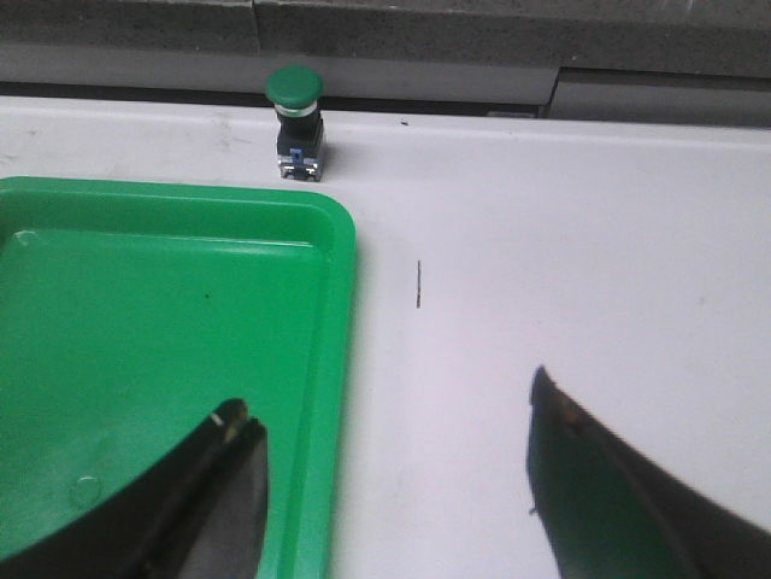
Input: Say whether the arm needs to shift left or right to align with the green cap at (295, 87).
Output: left
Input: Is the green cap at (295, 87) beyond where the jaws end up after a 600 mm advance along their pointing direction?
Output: no
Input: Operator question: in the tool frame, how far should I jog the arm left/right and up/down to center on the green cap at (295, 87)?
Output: 61 mm left, 49 mm up
